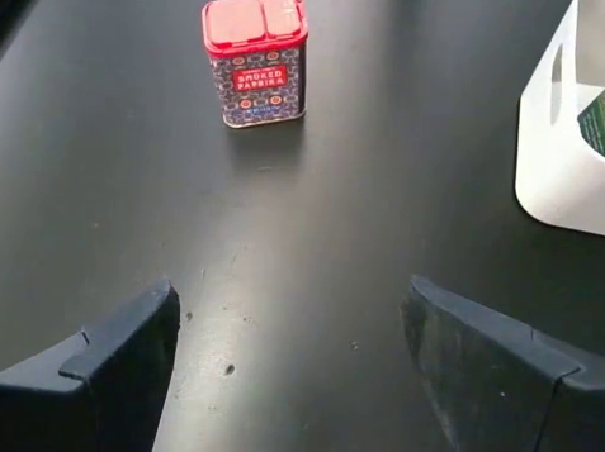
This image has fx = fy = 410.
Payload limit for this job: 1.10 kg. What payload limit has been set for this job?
1.10 kg

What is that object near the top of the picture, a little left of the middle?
It is a small tin of smoked paprika with a red lid.

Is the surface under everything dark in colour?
Yes, it is.

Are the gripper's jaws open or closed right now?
Open

In this image, how far are the gripper's fingertips from the red-lidded jar at pixel (254,60)?
20.3 cm

